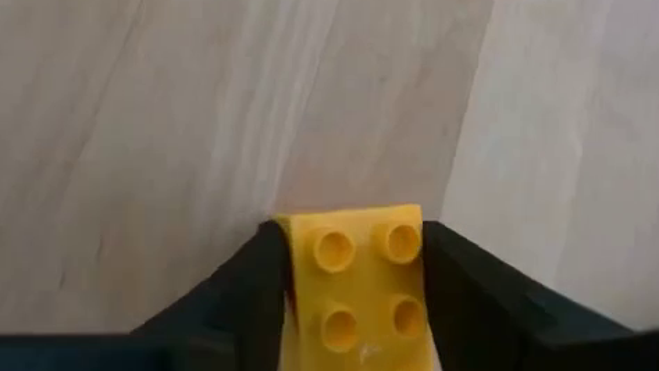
Of the spot at <658, 24> and the spot at <538, 243>, which is a longer way from the camera? Format: JSON Answer: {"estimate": "spot at <658, 24>"}
Report the depth value at the spot at <328, 68>. (Unit: inches) Round it. Format: JSON Answer: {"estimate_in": 5}
What's the depth to the spot at <224, 66> in inches? Round it. Format: JSON Answer: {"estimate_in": 4}
